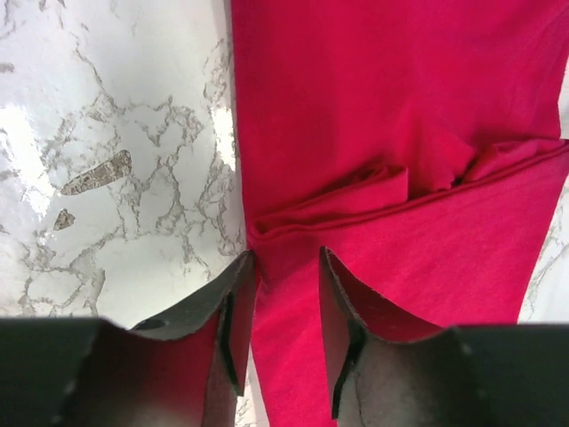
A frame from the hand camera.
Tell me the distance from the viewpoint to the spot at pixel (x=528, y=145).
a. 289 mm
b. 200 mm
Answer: b
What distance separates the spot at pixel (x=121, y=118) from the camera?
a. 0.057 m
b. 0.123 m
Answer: b
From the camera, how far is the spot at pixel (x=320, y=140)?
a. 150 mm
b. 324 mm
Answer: a
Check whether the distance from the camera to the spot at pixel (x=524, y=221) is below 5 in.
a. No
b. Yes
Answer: a
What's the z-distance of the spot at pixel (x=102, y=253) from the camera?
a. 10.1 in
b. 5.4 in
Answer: b
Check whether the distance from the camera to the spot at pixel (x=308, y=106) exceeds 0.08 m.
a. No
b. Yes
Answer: b
